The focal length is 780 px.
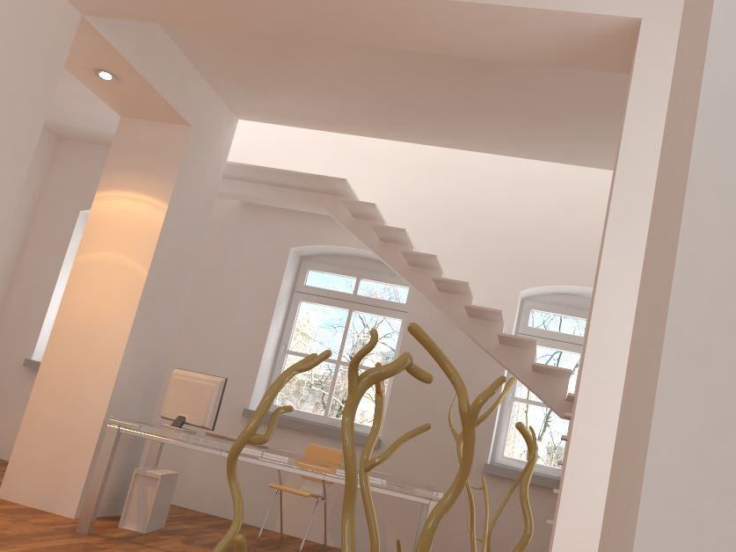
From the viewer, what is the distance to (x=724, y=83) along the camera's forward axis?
724mm

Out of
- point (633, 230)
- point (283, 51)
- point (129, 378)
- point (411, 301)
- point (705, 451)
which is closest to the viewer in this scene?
point (705, 451)

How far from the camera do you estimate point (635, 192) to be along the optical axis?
3.19 meters

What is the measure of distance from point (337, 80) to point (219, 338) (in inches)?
124

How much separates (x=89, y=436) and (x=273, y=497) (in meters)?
1.63

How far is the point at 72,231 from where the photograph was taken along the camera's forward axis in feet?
27.4

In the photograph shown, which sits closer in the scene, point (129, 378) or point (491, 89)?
point (491, 89)

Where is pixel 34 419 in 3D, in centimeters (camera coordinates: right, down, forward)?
(-242, 104, 576)

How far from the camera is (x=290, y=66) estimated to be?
5.58 metres

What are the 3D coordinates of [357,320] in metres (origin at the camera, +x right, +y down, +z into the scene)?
(-0.13, 0.55, 9.63)

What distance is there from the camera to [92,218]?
20.0ft

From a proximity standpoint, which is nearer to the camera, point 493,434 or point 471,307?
point 471,307

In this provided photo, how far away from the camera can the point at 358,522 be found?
6.96 meters

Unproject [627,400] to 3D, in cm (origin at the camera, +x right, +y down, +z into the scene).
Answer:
(31, 15, 92)

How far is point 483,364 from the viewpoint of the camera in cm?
708

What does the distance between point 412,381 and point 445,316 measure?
675 mm

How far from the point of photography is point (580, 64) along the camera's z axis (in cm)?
387

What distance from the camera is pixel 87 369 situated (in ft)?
18.9

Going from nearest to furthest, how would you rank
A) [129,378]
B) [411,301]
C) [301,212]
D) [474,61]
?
[474,61] → [129,378] → [411,301] → [301,212]

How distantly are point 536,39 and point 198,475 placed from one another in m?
5.31

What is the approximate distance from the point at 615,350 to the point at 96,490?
3574 mm

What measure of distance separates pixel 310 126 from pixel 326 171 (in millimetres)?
1315

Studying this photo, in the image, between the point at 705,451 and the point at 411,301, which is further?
the point at 411,301
